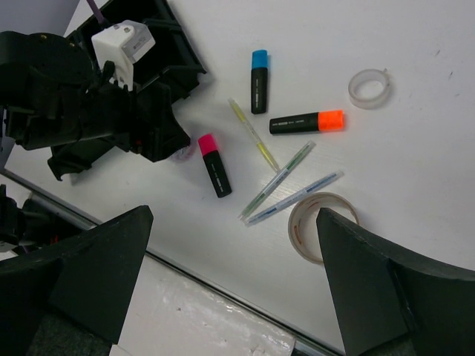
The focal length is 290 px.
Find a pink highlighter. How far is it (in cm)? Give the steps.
Pixel: (214, 163)
Endpoints: (204, 135), (224, 196)
Apparent size = √((224 − 204)² + (196 − 135)²) = 64 px
Physical size ≈ 10.5 cm
Distance from the camera = focal length × physical size ÷ apparent size = 290 × 10.5 ÷ 64 = 47.6 cm
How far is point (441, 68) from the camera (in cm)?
37.1
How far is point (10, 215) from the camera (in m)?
0.476
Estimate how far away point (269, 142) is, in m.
0.440
